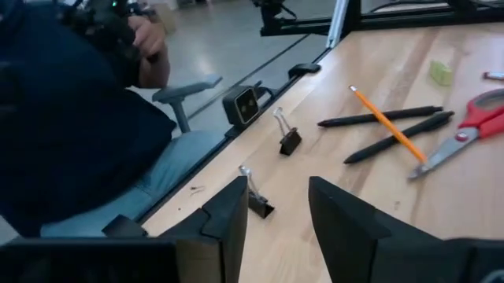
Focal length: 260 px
Operator: Measuring the scissors's sideways offset from the gripper along the camera's left-to-right axis, is it positive or negative? Answer in JSON.
Robot: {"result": "positive"}
Operator: Which side of the frame should the arm head for if it wants to touch the scissors: right or left? Answer in JSON.
Robot: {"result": "right"}
